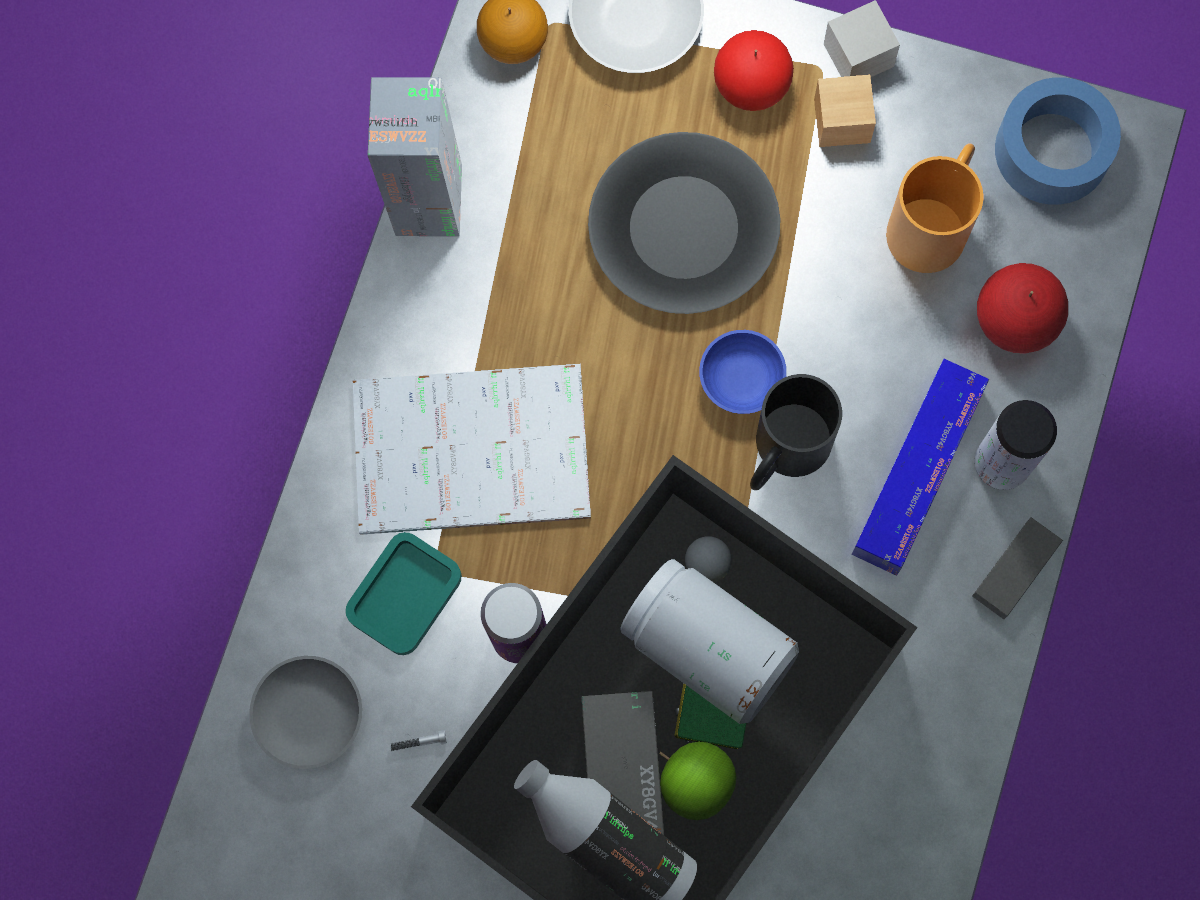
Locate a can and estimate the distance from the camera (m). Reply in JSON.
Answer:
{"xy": [512, 619], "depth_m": 1.805}

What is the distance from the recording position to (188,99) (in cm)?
281.0

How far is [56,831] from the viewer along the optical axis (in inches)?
101.83

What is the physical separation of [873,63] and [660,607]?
0.593 metres

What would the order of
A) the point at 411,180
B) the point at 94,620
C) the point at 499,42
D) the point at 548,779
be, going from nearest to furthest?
the point at 548,779 → the point at 411,180 → the point at 499,42 → the point at 94,620

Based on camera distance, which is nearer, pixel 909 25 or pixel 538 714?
pixel 538 714

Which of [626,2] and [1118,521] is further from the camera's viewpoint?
[1118,521]

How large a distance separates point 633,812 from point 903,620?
0.285m

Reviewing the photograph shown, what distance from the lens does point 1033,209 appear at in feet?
6.637

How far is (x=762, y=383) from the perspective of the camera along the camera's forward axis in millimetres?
1984

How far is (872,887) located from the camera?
6.158ft

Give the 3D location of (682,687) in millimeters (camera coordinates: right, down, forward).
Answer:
(75, 217, 1919)

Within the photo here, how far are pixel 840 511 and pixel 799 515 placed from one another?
38 mm

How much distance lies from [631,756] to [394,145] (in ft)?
1.872

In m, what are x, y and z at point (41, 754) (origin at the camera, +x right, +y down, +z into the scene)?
(-0.694, 0.378, 2.609)

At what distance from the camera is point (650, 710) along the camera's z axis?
184.0 cm

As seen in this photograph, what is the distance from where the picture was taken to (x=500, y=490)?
77.16 inches

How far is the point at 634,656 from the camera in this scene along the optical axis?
1.927 m
